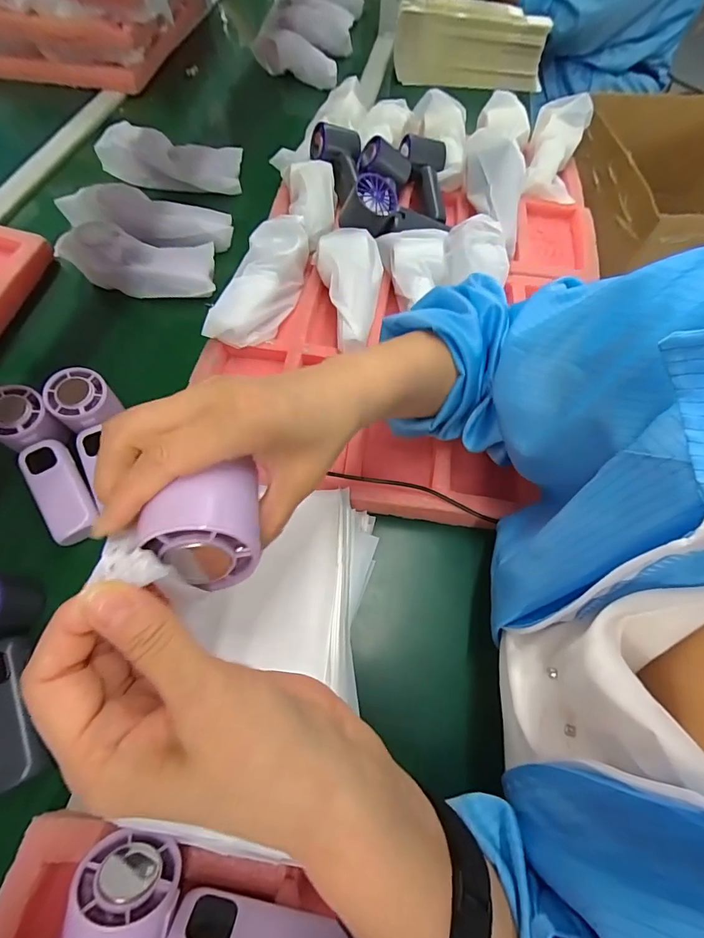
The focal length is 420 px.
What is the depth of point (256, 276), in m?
0.447
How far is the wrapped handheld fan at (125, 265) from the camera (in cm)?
51.5
